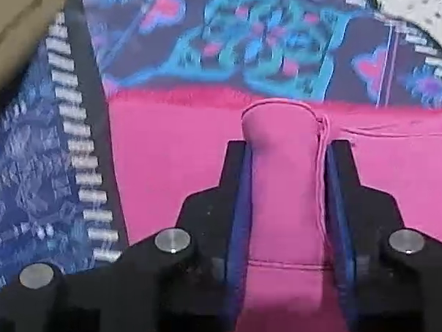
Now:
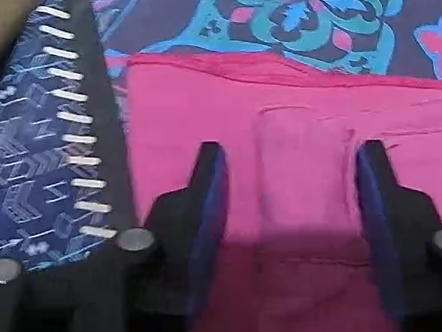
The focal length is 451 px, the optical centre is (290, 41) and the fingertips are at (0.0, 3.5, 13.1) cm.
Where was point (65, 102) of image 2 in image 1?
[69, 119]
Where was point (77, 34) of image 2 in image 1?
[79, 62]
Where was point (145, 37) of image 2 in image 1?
[134, 67]
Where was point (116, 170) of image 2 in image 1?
[111, 176]
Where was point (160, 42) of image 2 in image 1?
[147, 71]
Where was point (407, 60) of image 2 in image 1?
[344, 83]
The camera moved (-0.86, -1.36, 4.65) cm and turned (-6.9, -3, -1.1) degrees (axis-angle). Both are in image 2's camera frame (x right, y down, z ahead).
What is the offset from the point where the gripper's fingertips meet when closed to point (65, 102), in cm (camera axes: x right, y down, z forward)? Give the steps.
Same point in image 1: (69, 119)
Lens distortion: noticeable, but triangulation still works here
Without the rotation = (69, 119) rotated by (6.9, 3, 1.1) degrees = (99, 59)
Parallax in y = 59 - 102 = -43 px
Pixels from centre = 59 - 41 = 18 px
Depth = (focal length × move down - pixels from centre × move ahead) / parallax = (451 × (-1.36) - 18 × 4.65) / (-43) = (-613.36 - 83.7) / (-43) = -697.06 / (-43) = 16.2 cm
Right of the camera ≈ -8.9 cm
Down from the camera ≈ 2.4 cm
From the fingertips = (right, down, depth) - fingertips = (-8.9, 2.4, 16.2) - (0.0, 3.5, 13.1) = (-8.9, -1.1, 3.1) cm
Would the fingertips close on that exact spot? no
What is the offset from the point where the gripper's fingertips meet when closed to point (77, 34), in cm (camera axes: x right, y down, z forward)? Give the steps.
Same point in image 1: (79, 62)
Lens distortion: too large to triangulate
Estimated depth ≈ 18.1 cm
Right of the camera ≈ -9.3 cm
Down from the camera ≈ -0.3 cm
From the fingertips = (right, down, depth) - fingertips = (-9.3, -0.3, 18.1) - (0.0, 3.5, 13.1) = (-9.3, -3.8, 5.0) cm
Would the fingertips close on that exact spot? no
